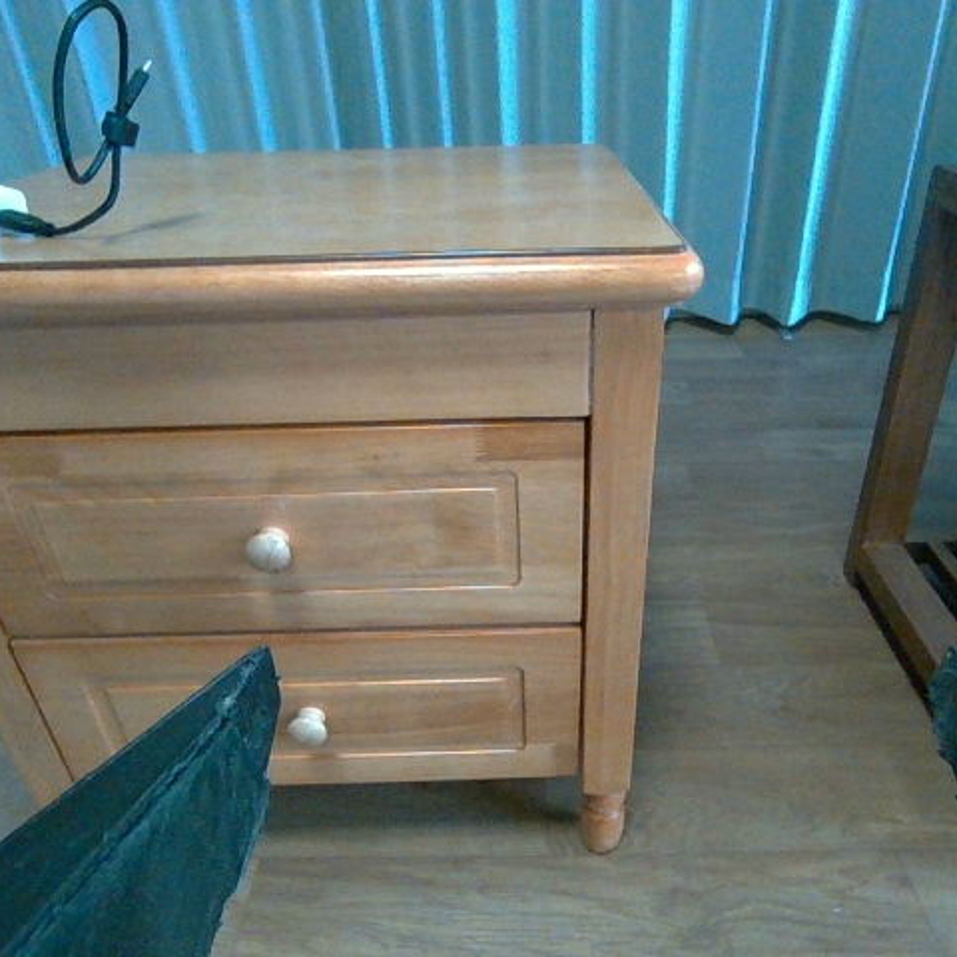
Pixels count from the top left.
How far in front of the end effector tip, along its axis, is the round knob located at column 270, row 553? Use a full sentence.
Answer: For the fingertips to be even with the round knob located at column 270, row 553, the arm must advance 301 millimetres.
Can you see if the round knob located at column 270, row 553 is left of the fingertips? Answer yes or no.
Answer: Yes
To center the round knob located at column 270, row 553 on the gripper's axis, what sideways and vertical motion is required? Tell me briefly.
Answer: Shift 157 millimetres to the left and 192 millimetres down.
